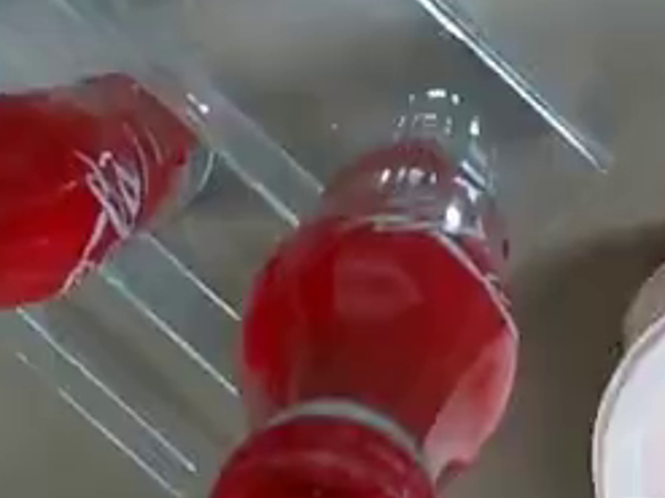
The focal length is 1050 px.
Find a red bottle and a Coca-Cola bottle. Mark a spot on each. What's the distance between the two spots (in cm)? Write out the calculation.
Red bottle: pixel (14, 195), depth ~ 23.1 cm
Coca-Cola bottle: pixel (378, 324), depth ~ 16.1 cm
Gap across the image ~ 8.7 cm
Depth gap = 23.1 - 16.1 = 7.0 cm
Distance = sqrt(gap across the image**2 + depth gap**2) = sqrt(8.7**2 + 7.0**2) = 11.2 cm
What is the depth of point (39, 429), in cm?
47.6
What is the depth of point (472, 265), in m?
0.185
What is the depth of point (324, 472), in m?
0.122
